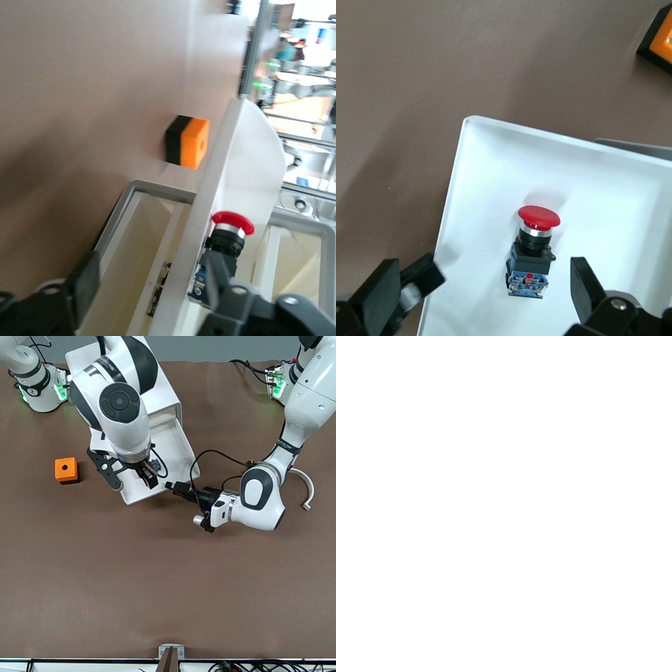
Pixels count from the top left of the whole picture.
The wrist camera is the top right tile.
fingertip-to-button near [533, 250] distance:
10.6 cm
